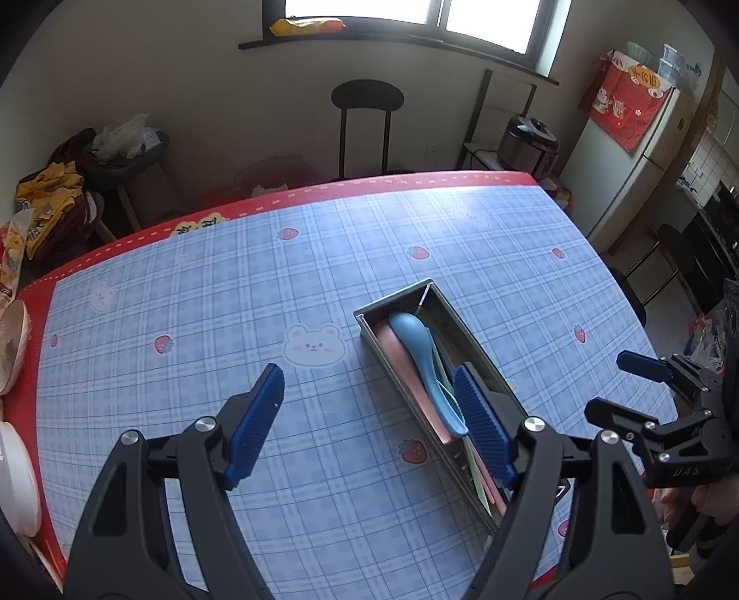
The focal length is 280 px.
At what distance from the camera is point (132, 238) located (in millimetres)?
358

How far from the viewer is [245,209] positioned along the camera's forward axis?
40.7 cm

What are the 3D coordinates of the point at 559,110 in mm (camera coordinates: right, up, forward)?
(1153, 1135, 1164)

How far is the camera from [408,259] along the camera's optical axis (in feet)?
1.24

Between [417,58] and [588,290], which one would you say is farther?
[417,58]

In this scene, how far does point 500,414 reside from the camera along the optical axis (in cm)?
8.0

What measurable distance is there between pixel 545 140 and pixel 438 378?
3.996ft

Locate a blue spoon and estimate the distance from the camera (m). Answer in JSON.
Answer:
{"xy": [423, 356], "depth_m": 0.268}

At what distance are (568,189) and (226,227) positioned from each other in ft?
6.55

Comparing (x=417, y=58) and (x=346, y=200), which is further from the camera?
(x=417, y=58)

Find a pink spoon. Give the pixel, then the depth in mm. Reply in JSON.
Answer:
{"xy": [402, 365], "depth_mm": 271}

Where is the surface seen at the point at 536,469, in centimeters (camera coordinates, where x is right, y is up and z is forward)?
(4.3, -4.5, 5.4)

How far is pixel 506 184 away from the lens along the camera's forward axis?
52.1cm

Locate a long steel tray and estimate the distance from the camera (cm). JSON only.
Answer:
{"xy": [471, 337], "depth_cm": 27.6}

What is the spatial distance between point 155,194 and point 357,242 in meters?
1.00

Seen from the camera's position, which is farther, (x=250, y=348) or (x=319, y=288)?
(x=319, y=288)

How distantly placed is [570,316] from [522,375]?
14.7 cm

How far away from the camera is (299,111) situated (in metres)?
0.90

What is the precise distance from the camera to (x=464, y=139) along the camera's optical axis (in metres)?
1.27

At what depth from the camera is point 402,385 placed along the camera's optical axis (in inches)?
9.56
